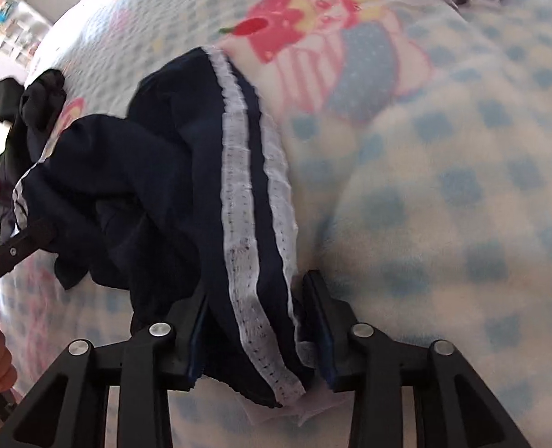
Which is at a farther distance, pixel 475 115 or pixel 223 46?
pixel 223 46

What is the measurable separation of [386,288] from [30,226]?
21.8 centimetres

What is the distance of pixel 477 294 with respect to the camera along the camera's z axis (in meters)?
0.073

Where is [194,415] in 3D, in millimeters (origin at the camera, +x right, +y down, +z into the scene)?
(-40, 101, 115)

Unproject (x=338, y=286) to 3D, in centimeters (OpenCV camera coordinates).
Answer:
(2.3, 2.3, 10.0)

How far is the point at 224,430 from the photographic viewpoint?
10.6cm

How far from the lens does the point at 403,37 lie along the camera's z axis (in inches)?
4.97

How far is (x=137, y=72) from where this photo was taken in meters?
0.250

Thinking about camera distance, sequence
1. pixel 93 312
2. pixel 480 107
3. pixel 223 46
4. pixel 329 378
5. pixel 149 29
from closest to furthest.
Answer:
1. pixel 329 378
2. pixel 480 107
3. pixel 93 312
4. pixel 223 46
5. pixel 149 29

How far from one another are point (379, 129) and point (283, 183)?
50mm

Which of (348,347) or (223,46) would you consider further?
(223,46)

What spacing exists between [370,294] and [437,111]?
3.24 inches

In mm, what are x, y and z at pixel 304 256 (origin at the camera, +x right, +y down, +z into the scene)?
(11, 13, 111)

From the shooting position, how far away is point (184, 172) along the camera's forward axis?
12.2cm

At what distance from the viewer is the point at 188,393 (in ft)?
0.390

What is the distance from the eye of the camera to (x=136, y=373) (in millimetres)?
56

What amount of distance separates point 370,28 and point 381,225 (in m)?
0.136

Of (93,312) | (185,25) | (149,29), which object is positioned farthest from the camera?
(149,29)

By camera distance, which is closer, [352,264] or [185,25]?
[352,264]

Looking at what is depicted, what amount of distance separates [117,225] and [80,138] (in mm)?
75

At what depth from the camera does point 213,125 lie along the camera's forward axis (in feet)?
0.378

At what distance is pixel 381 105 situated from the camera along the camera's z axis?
116mm

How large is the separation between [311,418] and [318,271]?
0.206ft
